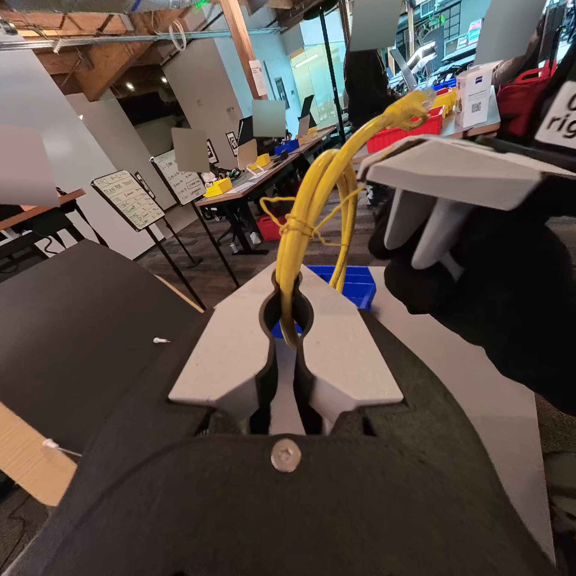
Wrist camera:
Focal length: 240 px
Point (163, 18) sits 3.887 m from the camera.
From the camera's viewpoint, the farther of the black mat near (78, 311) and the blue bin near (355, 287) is the blue bin.
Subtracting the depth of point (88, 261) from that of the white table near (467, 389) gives -0.111 m.
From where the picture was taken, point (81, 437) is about 0.363 m away.
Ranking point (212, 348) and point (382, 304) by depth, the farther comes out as point (382, 304).
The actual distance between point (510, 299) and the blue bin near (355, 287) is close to 0.511 m.
